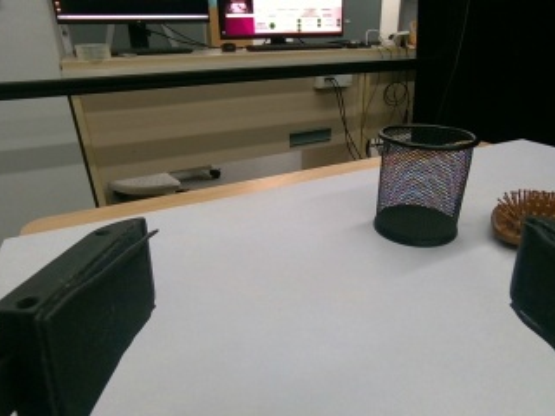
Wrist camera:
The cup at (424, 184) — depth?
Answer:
0.330 m
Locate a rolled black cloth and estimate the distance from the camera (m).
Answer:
not in view
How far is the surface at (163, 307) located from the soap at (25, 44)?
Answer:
not in frame
